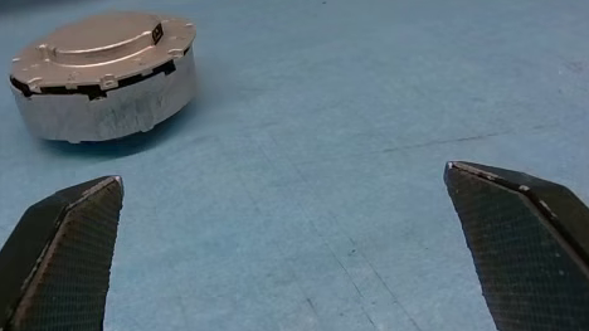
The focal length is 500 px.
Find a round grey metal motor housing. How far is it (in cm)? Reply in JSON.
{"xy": [108, 74], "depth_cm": 22.0}
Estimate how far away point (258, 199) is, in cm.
19.6
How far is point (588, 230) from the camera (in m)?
0.069
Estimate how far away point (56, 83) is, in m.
0.219
